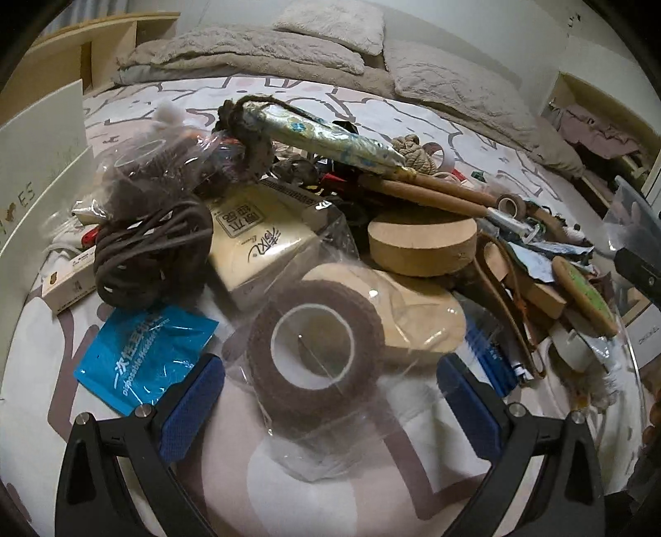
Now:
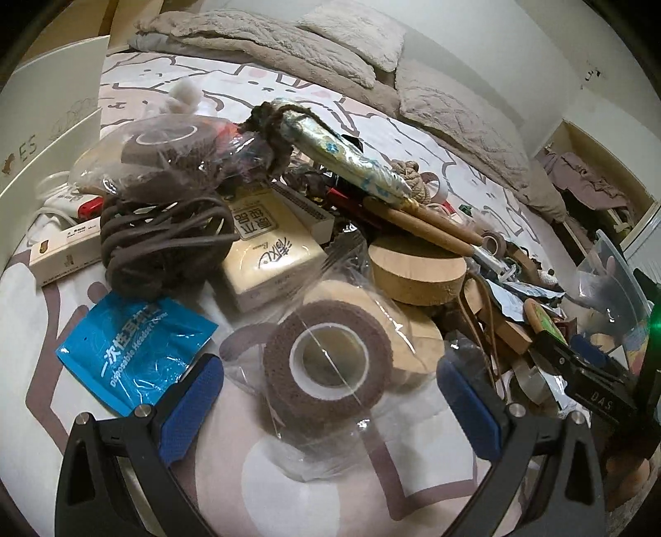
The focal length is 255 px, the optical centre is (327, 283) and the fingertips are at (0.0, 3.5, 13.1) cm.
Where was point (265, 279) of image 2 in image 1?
[255, 272]
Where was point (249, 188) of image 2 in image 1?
[236, 187]
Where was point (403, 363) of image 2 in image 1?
[403, 341]
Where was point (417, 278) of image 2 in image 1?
[421, 246]
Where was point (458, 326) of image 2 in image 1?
[482, 296]
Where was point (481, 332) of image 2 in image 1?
[509, 300]
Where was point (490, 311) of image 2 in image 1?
[514, 275]
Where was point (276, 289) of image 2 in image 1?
[270, 281]
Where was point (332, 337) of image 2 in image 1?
[320, 321]
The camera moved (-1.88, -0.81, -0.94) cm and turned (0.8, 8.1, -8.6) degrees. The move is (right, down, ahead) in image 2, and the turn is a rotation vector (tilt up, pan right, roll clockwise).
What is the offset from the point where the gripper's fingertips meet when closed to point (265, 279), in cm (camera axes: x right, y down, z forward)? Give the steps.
Match in image 1: (255, 272)
Lens distortion: small
Corrected for the turn = (255, 272) rotated by (-0.8, -8.1, 8.6) degrees = (217, 261)
Shift in x = 217 - 265 = -48 px
Pixels from centre = 217 - 327 = -110 px
Depth = (focal length × move right - pixels from centre × move ahead) / shift = (255 × (-1.88) - (-110) × (-0.94)) / (-48) = (-479.4 - 103.4) / (-48) = -582.8 / (-48) = 12.1 cm
Right of the camera = (x - centre x) × depth / focal length = (265 - 327) × 12.1 / 255 = -2.9 cm
Down from the camera = (y - centre y) × depth / focal length = (279 - 283) × 12.1 / 255 = -0.2 cm
From the fingertips = (right, down, depth) - fingertips = (-2.9, -0.2, 12.1) - (0.0, 3.5, 13.1) = (-2.9, -3.7, -1.0) cm
Is that point where the fingertips would close? no
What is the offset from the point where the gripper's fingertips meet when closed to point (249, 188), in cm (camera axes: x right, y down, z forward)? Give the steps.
Match in image 1: (236, 187)
Lens distortion: significant, but it mostly cancels in the depth
Corrected for the turn = (236, 187) rotated by (-0.8, -8.1, 8.6) degrees = (210, 170)
Shift in x = 210 - 249 = -39 px
Pixels from centre = 210 - 327 = -117 px
Depth = (focal length × move right - pixels from centre × move ahead) / shift = (255 × (-1.88) - (-117) × (-0.94)) / (-39) = (-479.4 - 109.98) / (-39) = -589.38 / (-39) = 15.1 cm
Right of the camera ≈ -5.1 cm
Down from the camera ≈ -6.2 cm
From the fingertips = (right, down, depth) - fingertips = (-5.1, -6.2, 15.1) - (0.0, 3.5, 13.1) = (-5.1, -9.7, 2.0) cm
Is that point where the fingertips would close? no
